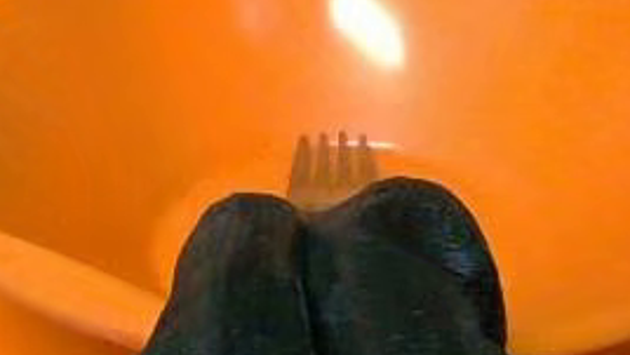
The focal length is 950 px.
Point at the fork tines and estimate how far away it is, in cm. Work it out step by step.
Pixel: (337, 158)
Endpoints: (289, 175), (378, 162)
Size in the image = √((378 - 289)² + (175 - 162)²) = 90 px
Real size ≈ 2.5 cm
Distance = focal length · real size / size in the image = 950 · 2.5 / 90 = 26.4 cm
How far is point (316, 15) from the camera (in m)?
0.279
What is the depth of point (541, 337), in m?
0.132
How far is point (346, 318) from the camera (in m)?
0.074
